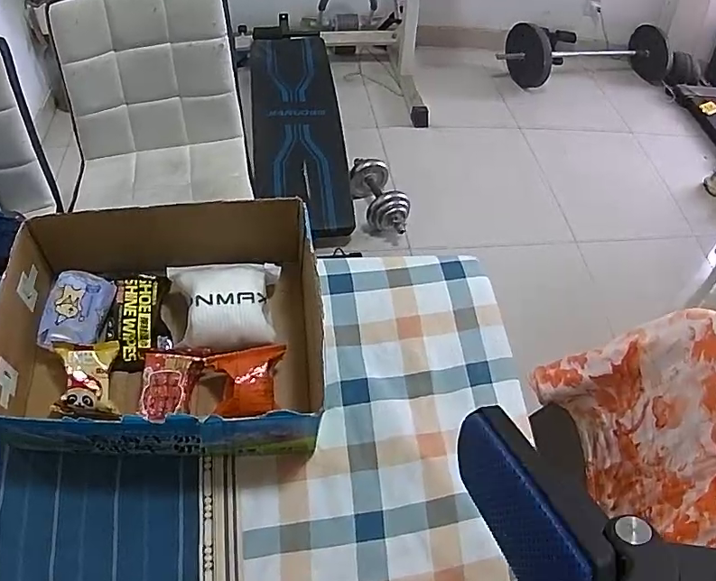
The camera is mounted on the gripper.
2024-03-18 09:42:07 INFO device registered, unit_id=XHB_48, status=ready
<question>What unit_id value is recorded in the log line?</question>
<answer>XHB_48</answer>
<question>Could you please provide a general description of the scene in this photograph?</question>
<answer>An open cardboard box holding several small packets rests on a surface covered with patterned cloths. Behind it, a light-coloured tiled floor holds white quilted seats, a black and blue exercise bench and some weights. A cloth with an orange and white pattern appears on the right.</answer>
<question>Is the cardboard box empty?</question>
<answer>No, the cardboard box is not empty.</answer>
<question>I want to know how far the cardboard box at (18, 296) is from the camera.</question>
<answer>Around 525 millimetres</answer>
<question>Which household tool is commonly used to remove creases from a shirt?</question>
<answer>A clothes iron</answer>
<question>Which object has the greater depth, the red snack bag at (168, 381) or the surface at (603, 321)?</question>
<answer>The surface at (603, 321)</answer>
